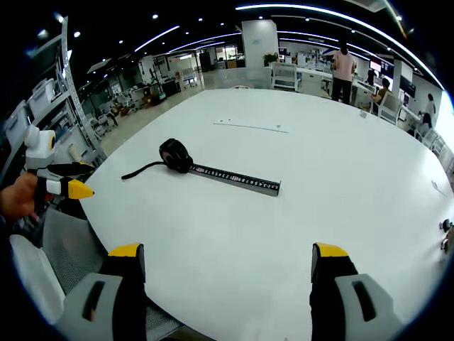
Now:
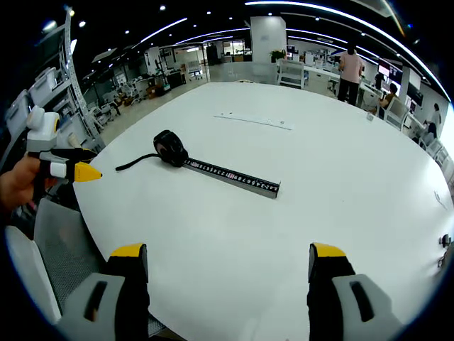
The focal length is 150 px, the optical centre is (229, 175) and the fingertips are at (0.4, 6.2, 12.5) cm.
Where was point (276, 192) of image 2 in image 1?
[277, 190]
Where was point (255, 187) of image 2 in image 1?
[258, 187]
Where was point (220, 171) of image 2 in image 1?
[225, 174]
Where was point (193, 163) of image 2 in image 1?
[198, 168]
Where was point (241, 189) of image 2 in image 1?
[245, 190]
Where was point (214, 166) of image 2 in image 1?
[219, 170]
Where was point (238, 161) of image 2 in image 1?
[240, 164]
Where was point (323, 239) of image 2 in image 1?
[324, 238]
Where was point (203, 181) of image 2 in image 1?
[209, 185]
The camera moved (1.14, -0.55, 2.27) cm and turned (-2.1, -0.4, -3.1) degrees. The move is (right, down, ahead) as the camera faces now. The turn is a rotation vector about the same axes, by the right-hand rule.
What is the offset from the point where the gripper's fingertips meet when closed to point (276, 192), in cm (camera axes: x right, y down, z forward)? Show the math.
Match in image 1: (277, 190)
Lens distortion: small
Without the rotation = (277, 190) rotated by (2.1, 0.4, 3.1) degrees = (277, 187)
Shift in y = 187 - 192 = -5 px, too small to triangulate
Depth by eye ≈ 27.1 cm
Right of the camera ≈ 8.7 cm
Down from the camera ≈ 3.1 cm
From the fingertips = (right, down, depth) - fingertips = (8.7, 3.1, 27.1) - (0.4, 6.2, 12.5) = (8.3, -3.1, 14.6) cm
If I closed now, would that point be between the fingertips? no
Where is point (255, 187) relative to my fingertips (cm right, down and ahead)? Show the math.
Match in image 1: (258, 187)
Lens distortion: small
Without the rotation = (258, 187) rotated by (2.1, 0.4, 3.1) degrees = (258, 183)
Shift in y = 183 - 187 = -4 px, too small to triangulate
Depth by eye ≈ 28.6 cm
Right of the camera = (x - centre x) * depth / focal length = (255 - 229) * 28.6 / 150 = 5.0 cm
Down from the camera = (y - centre y) * depth / focal length = (187 - 175) * 28.6 / 150 = 2.3 cm
From the fingertips = (right, down, depth) - fingertips = (5.0, 2.3, 28.6) - (0.4, 6.2, 12.5) = (4.6, -3.9, 16.1) cm
If I closed now, would that point be between the fingertips? no
